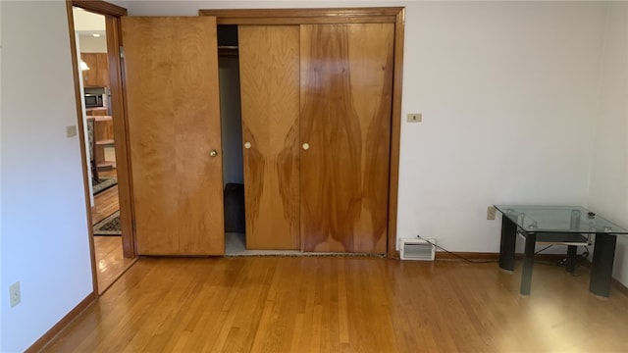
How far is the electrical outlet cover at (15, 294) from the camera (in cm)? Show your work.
Opposite edges: (14, 282), (15, 305)
Physical size: about 11.4 cm
Size in the image = sqrt((15 - 14)^2 + (305 - 282)^2) = 23 px
Focal length: about 430 px
Distance = focal length * physical size / size in the image = 430 * 11.4 / 23 = 213.1 cm
